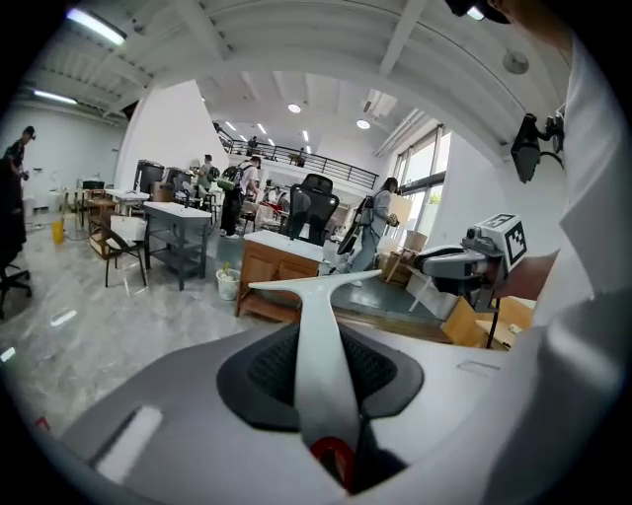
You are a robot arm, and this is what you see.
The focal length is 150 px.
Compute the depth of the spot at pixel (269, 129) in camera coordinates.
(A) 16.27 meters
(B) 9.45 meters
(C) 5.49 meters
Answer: (C) 5.49 meters
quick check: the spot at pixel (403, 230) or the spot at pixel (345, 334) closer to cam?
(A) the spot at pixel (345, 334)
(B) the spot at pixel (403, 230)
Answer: (A) the spot at pixel (345, 334)
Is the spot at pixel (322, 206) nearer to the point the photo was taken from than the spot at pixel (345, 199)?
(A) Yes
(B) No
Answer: (A) Yes
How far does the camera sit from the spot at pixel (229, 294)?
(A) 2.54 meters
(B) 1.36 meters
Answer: (B) 1.36 meters
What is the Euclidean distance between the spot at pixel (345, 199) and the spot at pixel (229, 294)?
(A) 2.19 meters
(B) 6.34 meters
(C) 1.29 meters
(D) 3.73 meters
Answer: (B) 6.34 meters
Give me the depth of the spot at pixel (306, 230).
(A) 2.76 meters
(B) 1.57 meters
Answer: (B) 1.57 meters
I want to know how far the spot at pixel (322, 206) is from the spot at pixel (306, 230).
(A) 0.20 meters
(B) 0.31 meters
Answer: (B) 0.31 meters
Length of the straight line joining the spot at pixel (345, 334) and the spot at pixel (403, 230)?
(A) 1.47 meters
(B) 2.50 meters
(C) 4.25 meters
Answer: (C) 4.25 meters
